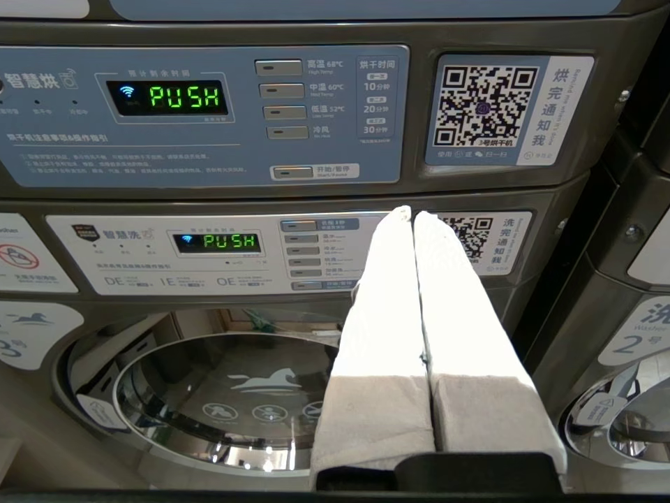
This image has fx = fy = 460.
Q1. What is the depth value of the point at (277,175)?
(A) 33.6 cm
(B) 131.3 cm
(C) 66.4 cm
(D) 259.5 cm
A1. A

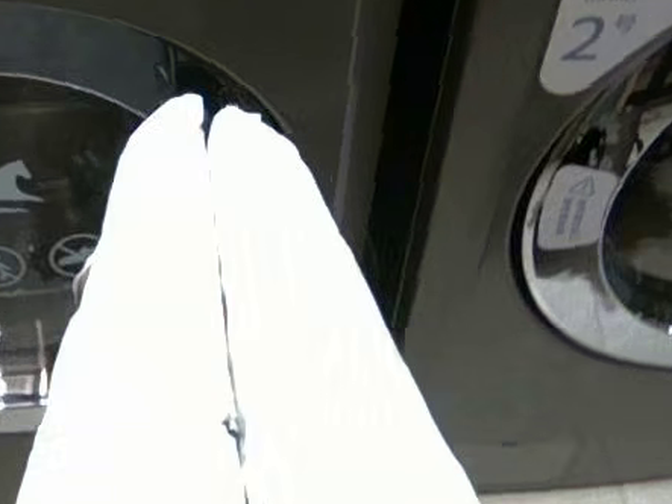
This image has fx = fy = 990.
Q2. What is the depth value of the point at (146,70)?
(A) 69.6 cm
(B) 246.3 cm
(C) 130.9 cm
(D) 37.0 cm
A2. A

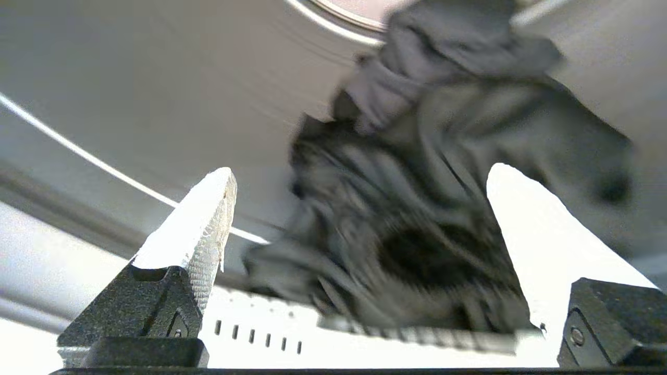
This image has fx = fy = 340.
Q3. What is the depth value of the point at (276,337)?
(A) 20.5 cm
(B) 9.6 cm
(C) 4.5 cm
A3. A

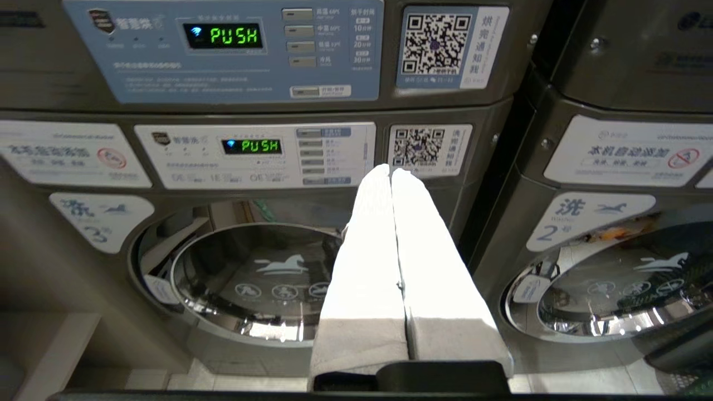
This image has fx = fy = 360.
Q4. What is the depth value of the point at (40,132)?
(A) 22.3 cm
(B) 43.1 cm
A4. B

